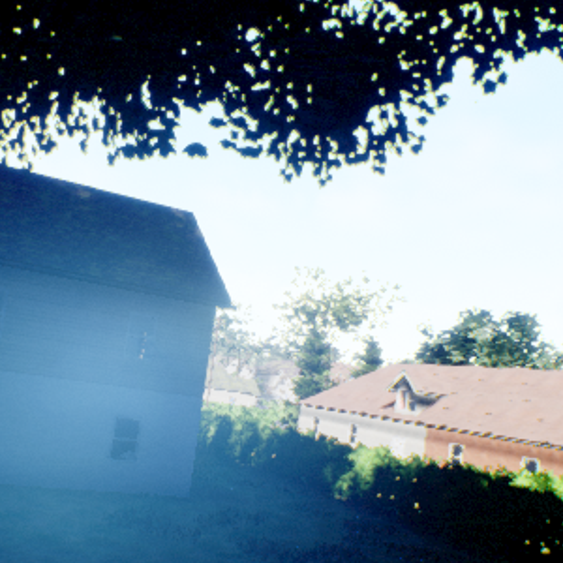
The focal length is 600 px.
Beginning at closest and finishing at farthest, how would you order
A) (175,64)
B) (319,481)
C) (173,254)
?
1. (175,64)
2. (173,254)
3. (319,481)

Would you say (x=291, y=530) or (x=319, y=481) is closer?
(x=291, y=530)

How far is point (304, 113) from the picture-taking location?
7.53 m

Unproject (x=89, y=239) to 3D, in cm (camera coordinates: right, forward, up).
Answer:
(-689, 2079, 149)

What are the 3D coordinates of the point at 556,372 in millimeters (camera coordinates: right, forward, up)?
(16332, 39485, -5774)

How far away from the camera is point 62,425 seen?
18.1 m

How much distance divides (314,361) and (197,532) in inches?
1613

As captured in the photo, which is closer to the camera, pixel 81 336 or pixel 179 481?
pixel 81 336

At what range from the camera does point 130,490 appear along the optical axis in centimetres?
1904

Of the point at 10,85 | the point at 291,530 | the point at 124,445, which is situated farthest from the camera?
the point at 124,445

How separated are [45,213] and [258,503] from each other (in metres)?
13.0

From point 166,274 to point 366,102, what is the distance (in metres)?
12.1

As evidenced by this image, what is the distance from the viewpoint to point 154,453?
1961 cm

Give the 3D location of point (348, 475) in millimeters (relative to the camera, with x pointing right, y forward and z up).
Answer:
(2715, 25612, -8314)

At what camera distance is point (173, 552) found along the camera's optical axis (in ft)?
43.6

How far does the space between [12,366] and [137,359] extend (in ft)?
13.5

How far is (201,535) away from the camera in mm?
15252

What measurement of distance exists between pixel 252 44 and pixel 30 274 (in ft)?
48.9

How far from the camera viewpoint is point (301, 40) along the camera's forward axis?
531cm

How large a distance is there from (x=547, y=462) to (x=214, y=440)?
57.8 feet

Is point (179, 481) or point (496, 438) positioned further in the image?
point (496, 438)

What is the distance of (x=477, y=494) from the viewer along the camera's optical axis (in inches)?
810

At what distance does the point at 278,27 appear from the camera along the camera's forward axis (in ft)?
27.7
